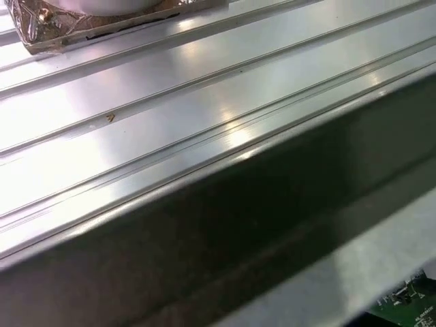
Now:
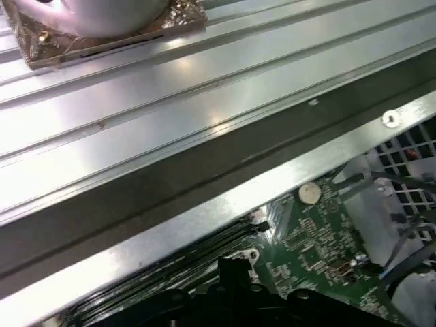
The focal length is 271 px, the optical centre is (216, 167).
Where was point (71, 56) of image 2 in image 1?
[76, 38]
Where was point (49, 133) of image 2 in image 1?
[51, 127]
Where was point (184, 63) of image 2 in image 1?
[204, 45]
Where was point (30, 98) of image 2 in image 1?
[29, 86]
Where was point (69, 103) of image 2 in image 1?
[75, 91]
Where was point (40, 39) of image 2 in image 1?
[40, 17]
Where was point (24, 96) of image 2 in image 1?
[23, 84]
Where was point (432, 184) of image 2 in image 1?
out of view
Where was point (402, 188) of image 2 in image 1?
out of view
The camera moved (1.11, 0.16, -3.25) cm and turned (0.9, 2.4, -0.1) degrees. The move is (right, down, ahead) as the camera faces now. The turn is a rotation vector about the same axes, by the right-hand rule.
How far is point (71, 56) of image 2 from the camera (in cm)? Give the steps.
Match in image 1: (76, 38)
Lens distortion: small
Corrected for the turn = (76, 38) rotated by (-0.9, -2.4, 0.1) degrees = (63, 40)
Shift in y = 40 - 56 = -16 px
Pixels from centre = 40 - 167 = -127 px
Depth = (focal length * move down - pixels from centre * move ahead) / shift = (271 * 0.16 - (-127) * (-3.25)) / (-16) = (43.36 - 412.75) / (-16) = -369.39 / (-16) = 23.1 cm
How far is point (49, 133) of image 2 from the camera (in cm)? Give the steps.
Match in image 1: (51, 127)
Lens distortion: small
Corrected for the turn = (51, 127) rotated by (-0.9, -2.4, 0.1) degrees = (35, 130)
Shift in x = 35 - 49 = -14 px
Pixels from centre = 35 - 216 = -181 px
Depth = (focal length * move right - pixels from centre * move ahead) / shift = (271 * 1.11 - (-181) * (-3.25)) / (-14) = (300.81 - 588.25) / (-14) = -287.44 / (-14) = 20.5 cm
